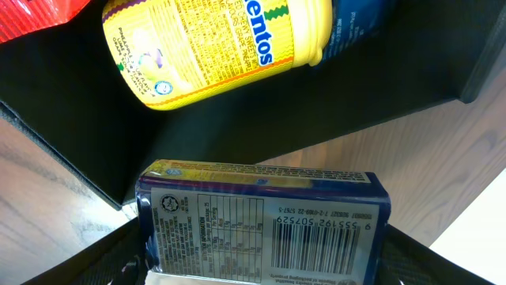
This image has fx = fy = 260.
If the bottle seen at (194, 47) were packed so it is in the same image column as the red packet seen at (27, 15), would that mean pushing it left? yes
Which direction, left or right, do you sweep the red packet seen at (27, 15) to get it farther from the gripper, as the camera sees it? left
